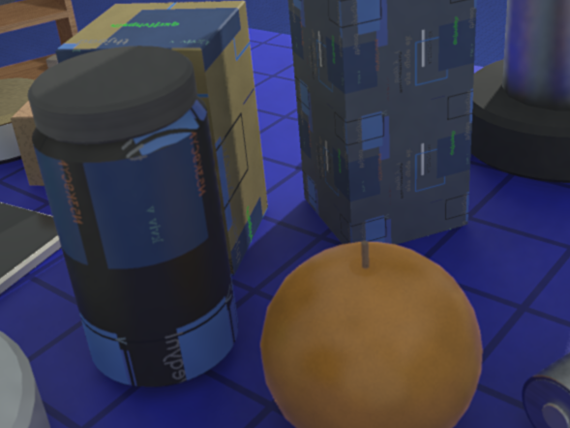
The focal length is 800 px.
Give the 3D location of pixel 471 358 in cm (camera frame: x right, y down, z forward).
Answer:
(6.4, 5.0, 28.2)

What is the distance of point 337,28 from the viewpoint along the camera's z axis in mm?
362

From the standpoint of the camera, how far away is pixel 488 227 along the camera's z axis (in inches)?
17.21

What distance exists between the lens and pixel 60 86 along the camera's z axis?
0.298m

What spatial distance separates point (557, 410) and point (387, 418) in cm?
6.9

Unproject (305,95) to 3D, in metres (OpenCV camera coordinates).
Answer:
(0.011, -0.063, 0.428)

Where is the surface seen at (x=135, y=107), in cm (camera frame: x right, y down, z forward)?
(-5.3, -3.8, 28.0)

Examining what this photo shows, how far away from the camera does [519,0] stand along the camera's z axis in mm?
458

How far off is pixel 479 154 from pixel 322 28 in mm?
159

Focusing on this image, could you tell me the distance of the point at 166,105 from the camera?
11.35 inches

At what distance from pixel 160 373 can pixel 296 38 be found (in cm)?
18.7

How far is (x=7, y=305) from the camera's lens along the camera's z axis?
41.1 centimetres

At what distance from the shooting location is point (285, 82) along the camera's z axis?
634 millimetres

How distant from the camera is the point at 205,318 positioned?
0.337 metres

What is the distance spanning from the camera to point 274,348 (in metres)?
0.287

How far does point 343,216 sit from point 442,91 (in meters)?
0.081
